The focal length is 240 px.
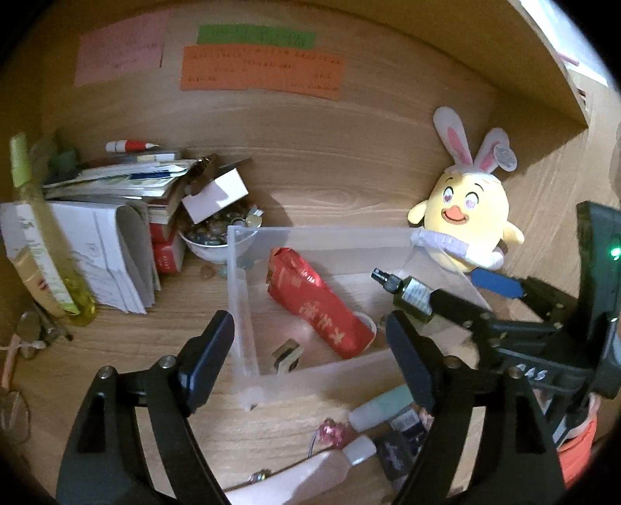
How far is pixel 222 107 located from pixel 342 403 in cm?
35.7

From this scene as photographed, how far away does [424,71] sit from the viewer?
0.260 metres

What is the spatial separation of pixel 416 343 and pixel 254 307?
20.5cm

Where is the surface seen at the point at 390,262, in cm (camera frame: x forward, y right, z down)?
(34.0, 11.9, 1.7)

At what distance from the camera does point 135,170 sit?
0.179m

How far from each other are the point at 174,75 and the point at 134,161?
12.0 cm

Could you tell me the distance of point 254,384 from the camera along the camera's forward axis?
12.2 cm

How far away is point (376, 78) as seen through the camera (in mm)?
264

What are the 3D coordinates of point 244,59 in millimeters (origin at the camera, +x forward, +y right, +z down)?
(214, -80, -235)

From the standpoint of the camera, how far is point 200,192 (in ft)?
0.785

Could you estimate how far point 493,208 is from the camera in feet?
0.926

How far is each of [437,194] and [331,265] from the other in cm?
22.9

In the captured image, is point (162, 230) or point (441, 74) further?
point (441, 74)

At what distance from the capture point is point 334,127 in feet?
0.996

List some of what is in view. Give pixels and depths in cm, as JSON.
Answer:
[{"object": "wood-grain alcove", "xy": [349, 171], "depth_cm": 35.3}]

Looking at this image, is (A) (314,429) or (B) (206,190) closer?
(A) (314,429)

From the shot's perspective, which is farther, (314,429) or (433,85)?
(433,85)

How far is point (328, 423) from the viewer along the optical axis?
0.168m
